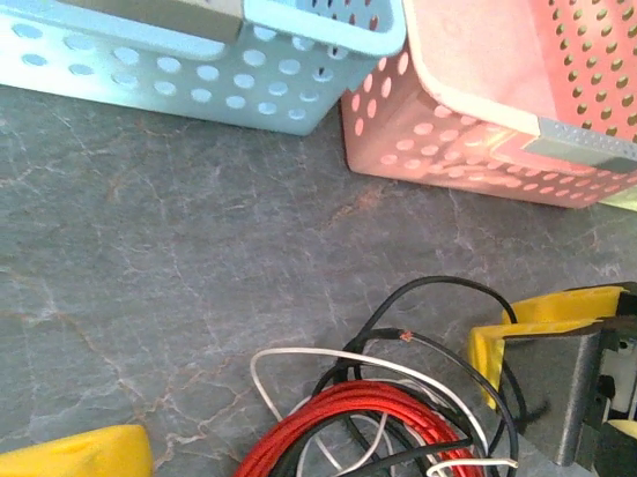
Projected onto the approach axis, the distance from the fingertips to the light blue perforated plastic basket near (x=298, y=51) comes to 12.3 centimetres.
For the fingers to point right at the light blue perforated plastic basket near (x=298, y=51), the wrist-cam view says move up.
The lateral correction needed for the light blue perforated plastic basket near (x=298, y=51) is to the left.
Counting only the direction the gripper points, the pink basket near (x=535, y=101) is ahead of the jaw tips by 30.5 centimetres.
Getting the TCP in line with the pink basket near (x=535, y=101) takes 12.6 centimetres right and 4.3 centimetres up.
